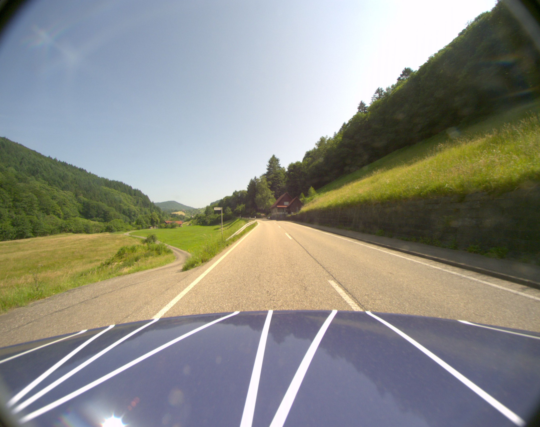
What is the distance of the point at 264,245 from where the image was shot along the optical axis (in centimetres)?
1062

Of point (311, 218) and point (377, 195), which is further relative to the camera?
point (311, 218)

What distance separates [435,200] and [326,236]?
23.2 ft

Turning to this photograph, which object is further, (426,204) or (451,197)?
(426,204)

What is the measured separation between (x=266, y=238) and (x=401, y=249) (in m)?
8.02

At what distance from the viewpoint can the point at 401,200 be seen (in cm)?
1012

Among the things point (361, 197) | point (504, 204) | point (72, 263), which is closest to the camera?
point (504, 204)

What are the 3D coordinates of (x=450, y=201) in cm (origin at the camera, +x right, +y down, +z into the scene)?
(692, -53, 730)

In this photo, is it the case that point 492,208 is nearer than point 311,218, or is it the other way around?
point 492,208

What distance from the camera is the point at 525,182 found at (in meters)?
5.24

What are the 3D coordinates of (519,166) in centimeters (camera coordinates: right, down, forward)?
(810, -159, 618)

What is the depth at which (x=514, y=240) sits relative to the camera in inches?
207

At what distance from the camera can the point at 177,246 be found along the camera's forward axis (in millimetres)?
56428

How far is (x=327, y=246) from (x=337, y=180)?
7180 cm

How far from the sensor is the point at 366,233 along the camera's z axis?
13.0 meters

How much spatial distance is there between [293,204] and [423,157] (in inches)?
1242

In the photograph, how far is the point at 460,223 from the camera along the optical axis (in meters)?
6.80

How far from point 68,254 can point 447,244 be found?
71.3 m

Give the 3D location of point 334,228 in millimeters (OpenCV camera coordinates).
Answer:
(6490, 1276, 19263)

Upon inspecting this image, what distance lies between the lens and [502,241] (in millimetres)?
5492

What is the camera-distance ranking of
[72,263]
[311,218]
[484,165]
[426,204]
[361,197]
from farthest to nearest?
[72,263] > [311,218] > [361,197] > [426,204] > [484,165]

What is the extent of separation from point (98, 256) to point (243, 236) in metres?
54.2

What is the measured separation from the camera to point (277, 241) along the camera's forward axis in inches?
474
